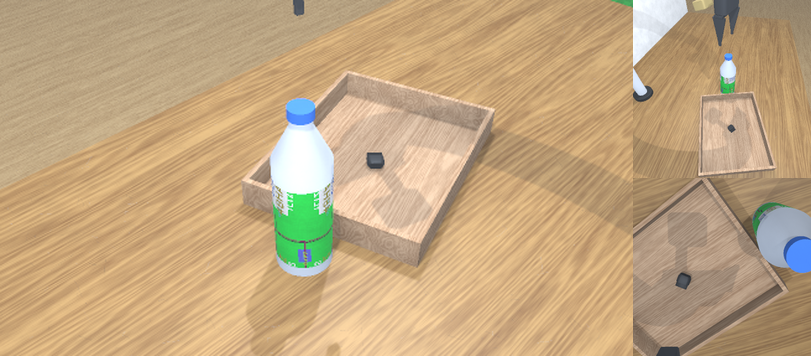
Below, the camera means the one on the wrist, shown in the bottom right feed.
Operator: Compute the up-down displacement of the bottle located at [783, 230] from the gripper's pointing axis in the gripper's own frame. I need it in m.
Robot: Up: 0.028 metres
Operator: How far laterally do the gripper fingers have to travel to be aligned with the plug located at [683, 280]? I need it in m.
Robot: Left: 0.124 metres
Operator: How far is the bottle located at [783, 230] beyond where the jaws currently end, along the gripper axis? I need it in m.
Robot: 0.131 metres
